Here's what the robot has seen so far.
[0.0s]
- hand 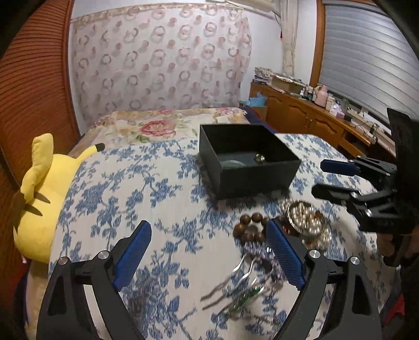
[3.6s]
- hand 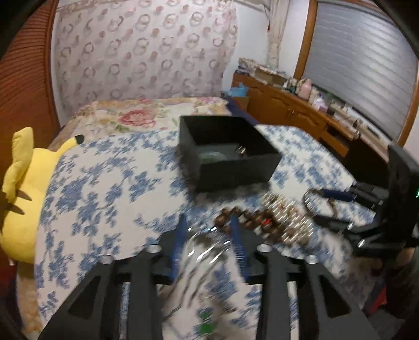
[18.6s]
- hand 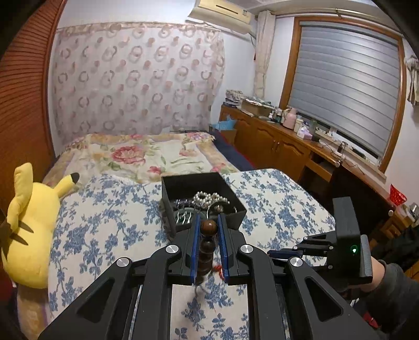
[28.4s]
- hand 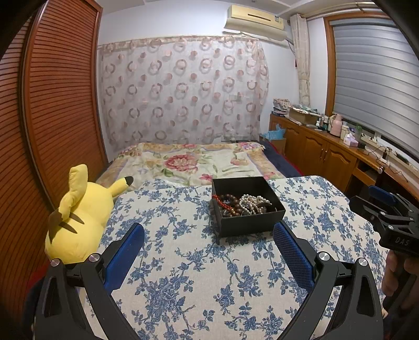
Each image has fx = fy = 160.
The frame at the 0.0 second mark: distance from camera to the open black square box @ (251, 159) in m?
0.300
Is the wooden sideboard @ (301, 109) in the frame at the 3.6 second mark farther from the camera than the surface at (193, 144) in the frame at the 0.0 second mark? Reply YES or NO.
YES
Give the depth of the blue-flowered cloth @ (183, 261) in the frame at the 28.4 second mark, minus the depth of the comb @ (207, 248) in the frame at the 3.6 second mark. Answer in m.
0.085
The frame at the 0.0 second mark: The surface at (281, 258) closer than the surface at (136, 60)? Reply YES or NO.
YES
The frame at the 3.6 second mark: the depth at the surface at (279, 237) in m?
0.178
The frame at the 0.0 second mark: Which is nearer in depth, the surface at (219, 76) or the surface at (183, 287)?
surface at (183, 287)
